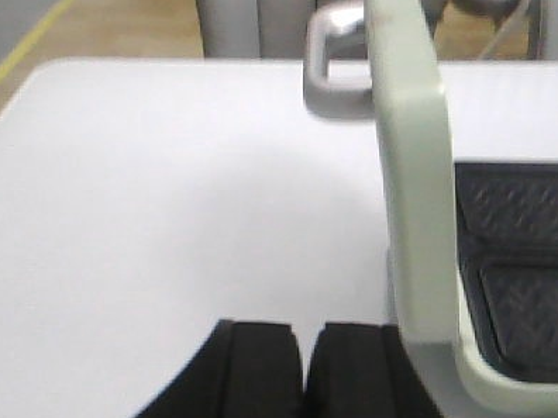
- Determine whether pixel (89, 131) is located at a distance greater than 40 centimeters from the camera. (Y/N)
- Y.
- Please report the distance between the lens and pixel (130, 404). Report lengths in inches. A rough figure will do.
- 18 inches.
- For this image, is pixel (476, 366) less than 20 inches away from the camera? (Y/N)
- Y.
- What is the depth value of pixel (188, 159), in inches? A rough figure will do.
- 28 inches.
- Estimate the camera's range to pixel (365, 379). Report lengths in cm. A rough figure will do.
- 10 centimeters.
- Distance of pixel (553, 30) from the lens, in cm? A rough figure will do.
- 122 centimeters.
